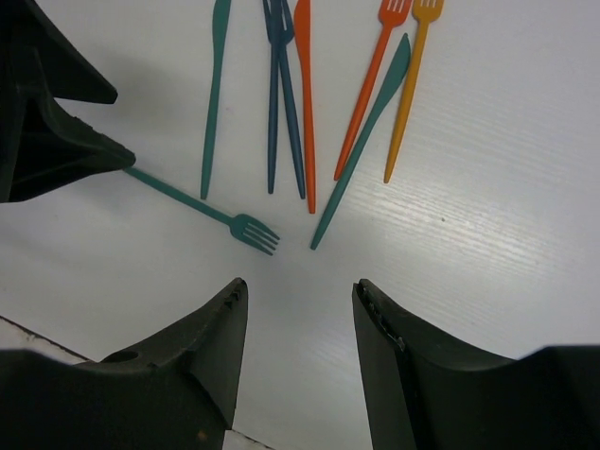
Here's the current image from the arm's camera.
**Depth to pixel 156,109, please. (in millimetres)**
approximately 331 mm

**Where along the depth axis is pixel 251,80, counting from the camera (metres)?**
approximately 0.316 m

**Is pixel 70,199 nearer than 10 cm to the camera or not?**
no

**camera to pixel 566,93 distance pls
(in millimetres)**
approximately 278 mm

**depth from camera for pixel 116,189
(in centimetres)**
approximately 33.8 cm

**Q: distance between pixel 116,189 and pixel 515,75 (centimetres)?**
approximately 34.7 cm

